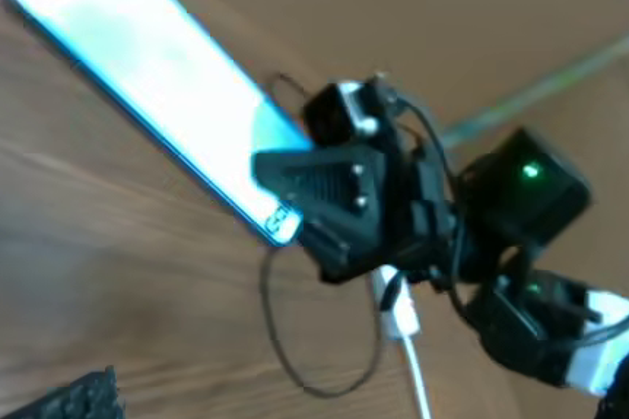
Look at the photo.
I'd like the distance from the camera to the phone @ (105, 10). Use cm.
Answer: around 20.5 centimetres
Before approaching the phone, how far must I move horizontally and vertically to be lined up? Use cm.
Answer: 10.7 centimetres to the left, then 6.8 centimetres up
